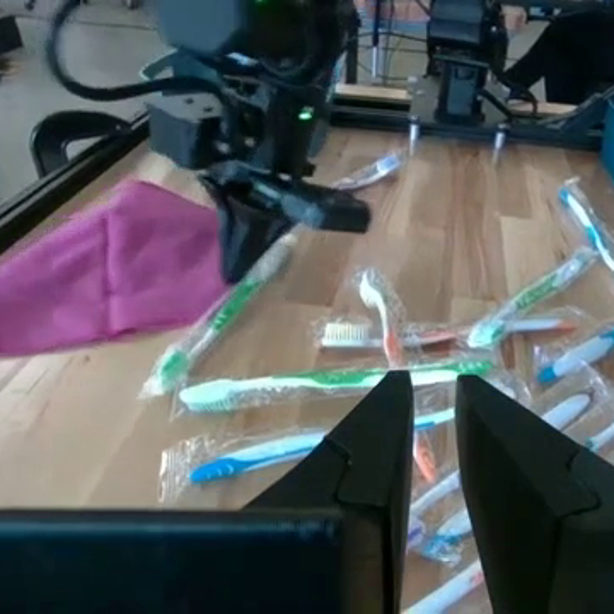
Along the approach direction, how far must the gripper still advance to reach the cloth near [116, 278]?
1: 14.1 centimetres 2: 29.7 centimetres

2: 29.7 centimetres

Which way should I jog the tool to line it up with the cloth near [116, 278], left or right?
1: left 2: right

1: left

